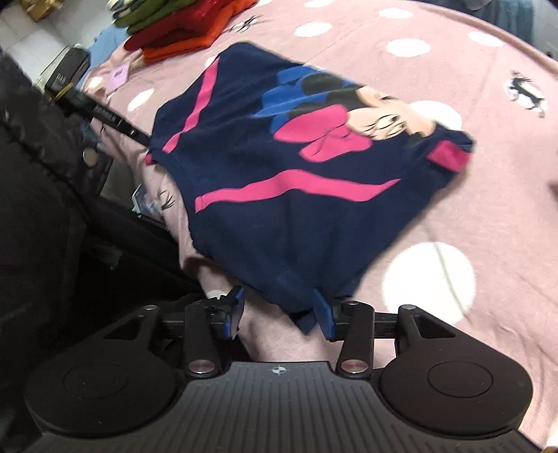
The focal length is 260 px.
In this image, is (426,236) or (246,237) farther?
(246,237)

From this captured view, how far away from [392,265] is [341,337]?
0.329 ft

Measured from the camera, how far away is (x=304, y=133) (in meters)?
0.240

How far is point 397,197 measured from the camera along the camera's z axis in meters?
0.189

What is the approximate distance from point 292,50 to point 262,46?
2.88 inches

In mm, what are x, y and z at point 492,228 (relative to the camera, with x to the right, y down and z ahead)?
(162, 1, 152)

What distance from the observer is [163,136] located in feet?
1.088

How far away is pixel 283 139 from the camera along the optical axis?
9.62 inches

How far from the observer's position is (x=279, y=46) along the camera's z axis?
377 millimetres

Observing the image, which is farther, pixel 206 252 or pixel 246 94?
pixel 246 94

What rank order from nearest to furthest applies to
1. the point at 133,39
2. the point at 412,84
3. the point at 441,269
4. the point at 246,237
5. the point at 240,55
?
the point at 441,269, the point at 246,237, the point at 412,84, the point at 240,55, the point at 133,39

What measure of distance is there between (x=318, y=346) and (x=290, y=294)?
43mm

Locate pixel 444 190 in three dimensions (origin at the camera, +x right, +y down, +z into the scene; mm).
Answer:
(132, -29, 180)

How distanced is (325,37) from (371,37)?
0.079m

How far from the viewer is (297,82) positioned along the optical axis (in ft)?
0.924

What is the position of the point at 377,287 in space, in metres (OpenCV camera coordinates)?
(0.066, 0.041, 0.167)

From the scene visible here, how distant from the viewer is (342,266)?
0.179 m

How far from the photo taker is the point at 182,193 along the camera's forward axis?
10.36 inches

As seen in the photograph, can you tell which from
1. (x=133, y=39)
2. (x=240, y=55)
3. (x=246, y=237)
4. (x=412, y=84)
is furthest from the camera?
(x=133, y=39)

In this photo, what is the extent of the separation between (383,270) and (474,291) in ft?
0.230

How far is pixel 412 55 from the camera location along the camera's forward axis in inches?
11.05

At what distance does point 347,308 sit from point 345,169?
143 mm

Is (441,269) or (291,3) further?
(291,3)
